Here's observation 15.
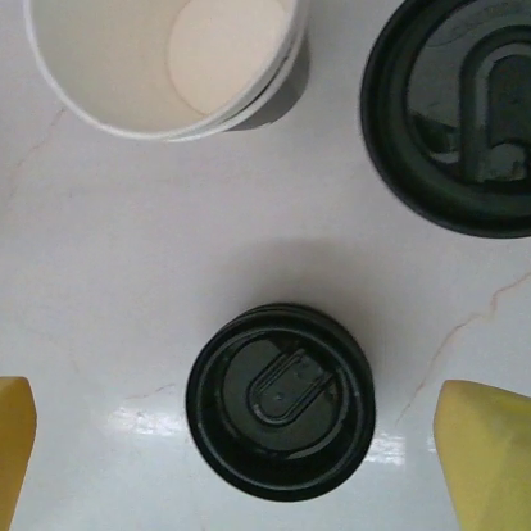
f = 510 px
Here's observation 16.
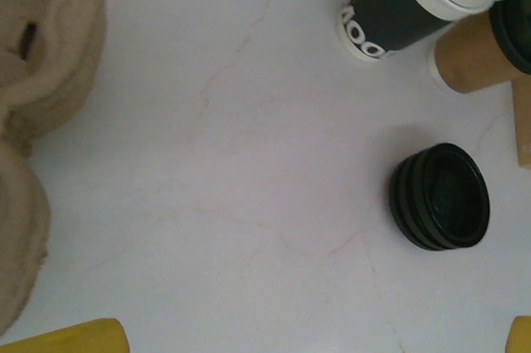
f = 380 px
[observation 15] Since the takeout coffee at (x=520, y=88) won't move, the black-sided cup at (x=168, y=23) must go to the right in the image to meet it.
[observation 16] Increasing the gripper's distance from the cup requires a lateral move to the left.
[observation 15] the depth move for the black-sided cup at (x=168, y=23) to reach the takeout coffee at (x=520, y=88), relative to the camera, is closer
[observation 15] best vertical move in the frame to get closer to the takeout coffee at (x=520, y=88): up
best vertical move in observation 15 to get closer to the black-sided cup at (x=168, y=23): up
